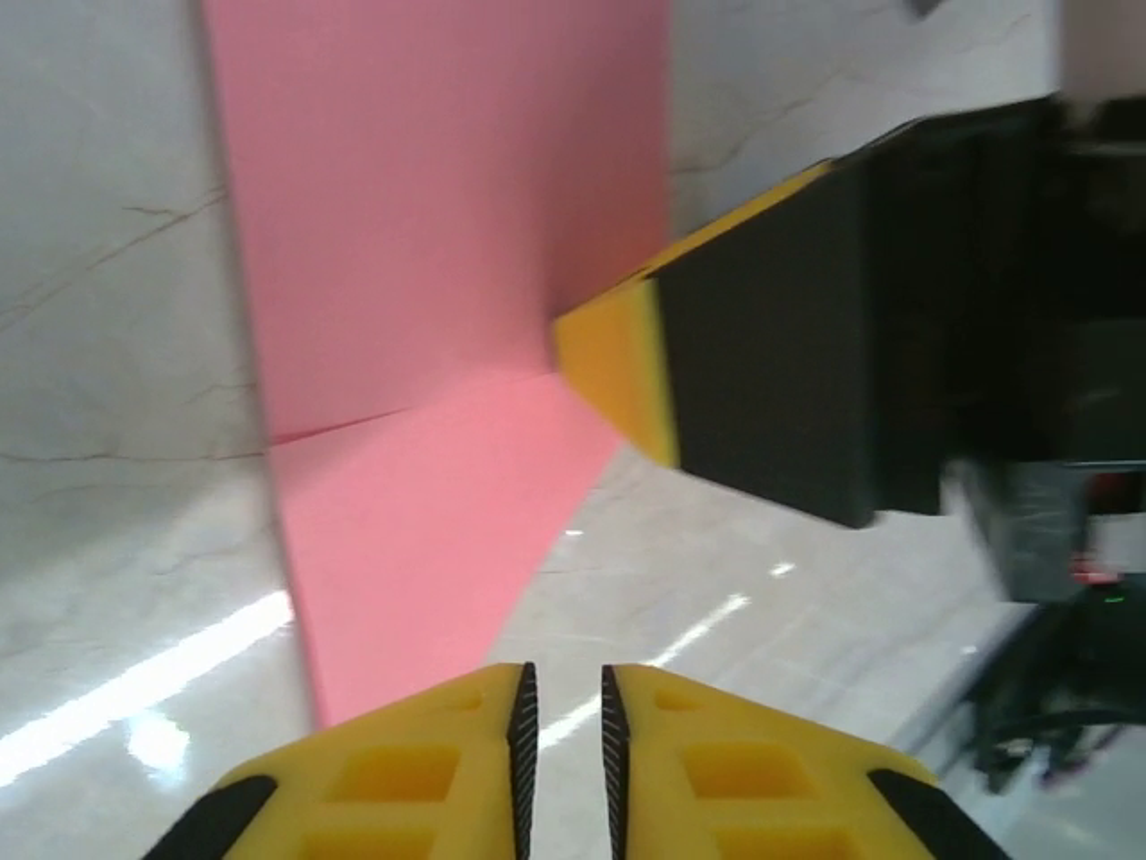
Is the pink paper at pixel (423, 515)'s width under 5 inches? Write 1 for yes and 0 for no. 1
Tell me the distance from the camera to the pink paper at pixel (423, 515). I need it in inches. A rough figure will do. around 6 inches
